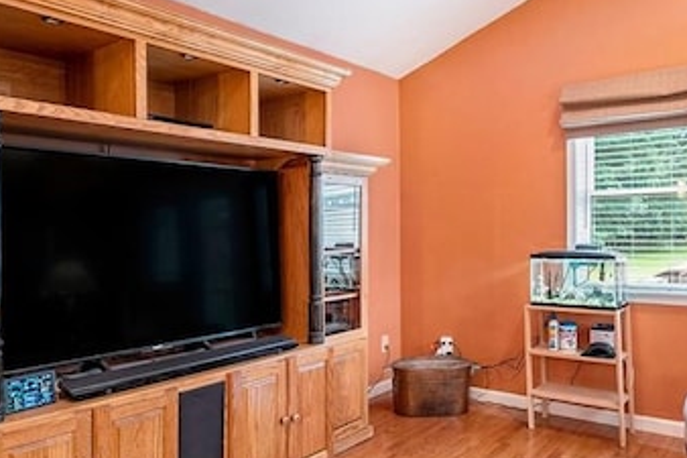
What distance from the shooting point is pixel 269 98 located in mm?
3491

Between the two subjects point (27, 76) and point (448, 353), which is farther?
point (448, 353)

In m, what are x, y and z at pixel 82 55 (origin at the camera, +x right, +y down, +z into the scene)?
(-1.09, -0.73, 2.62)

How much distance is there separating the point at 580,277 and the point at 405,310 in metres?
1.43

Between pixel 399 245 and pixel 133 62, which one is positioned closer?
pixel 133 62

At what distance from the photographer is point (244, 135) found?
2806 mm

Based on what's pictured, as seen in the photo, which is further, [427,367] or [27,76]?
[427,367]

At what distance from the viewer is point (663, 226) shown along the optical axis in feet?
11.7

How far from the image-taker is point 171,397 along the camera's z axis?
7.92 ft

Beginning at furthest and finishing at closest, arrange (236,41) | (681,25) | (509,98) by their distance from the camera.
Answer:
(509,98) > (681,25) > (236,41)

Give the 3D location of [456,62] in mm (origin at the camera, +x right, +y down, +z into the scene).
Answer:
(830, -1209, 4345)

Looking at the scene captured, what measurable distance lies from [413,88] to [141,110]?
2627 mm

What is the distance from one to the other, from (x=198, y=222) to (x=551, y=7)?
2.71 metres

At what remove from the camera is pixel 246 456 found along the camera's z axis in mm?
2694

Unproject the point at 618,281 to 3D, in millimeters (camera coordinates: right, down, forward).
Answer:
(1690, 325, 3572)

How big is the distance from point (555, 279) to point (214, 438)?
232 centimetres

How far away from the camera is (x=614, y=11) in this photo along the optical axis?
3.64 meters

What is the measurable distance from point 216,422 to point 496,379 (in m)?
2.29

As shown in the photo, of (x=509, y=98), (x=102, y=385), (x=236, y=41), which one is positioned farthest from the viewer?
(x=509, y=98)

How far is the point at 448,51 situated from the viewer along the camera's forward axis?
4.39m

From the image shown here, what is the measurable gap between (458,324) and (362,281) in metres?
1.01

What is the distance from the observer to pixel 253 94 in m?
2.85

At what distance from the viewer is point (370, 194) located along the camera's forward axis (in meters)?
4.40
